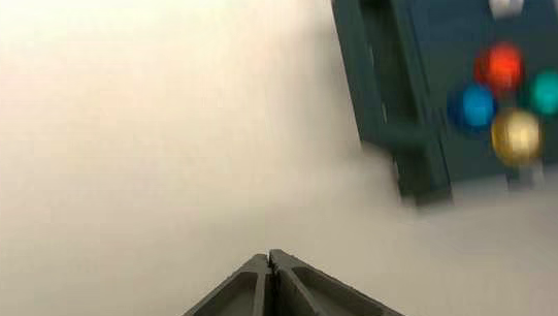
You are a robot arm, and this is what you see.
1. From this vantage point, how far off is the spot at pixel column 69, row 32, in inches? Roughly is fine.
about 16 in
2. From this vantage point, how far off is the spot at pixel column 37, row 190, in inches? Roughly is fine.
about 15 in
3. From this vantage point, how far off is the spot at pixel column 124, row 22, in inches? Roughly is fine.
about 16 in
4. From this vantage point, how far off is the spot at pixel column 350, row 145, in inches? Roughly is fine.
about 15 in
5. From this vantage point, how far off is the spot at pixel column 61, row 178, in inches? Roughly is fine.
about 15 in
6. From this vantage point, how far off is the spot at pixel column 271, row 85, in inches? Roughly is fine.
about 16 in
